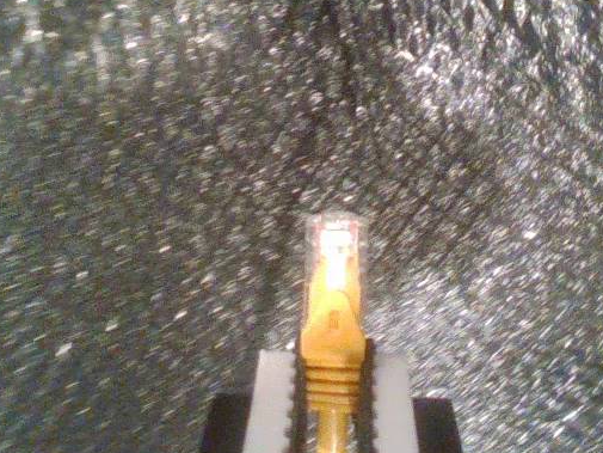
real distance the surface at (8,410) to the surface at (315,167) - 14 cm
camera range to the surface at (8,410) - 28 cm
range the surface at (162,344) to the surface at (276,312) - 4 cm
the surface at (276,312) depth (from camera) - 26 cm
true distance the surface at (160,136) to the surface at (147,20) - 4 cm
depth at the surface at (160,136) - 25 cm
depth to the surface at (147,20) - 24 cm
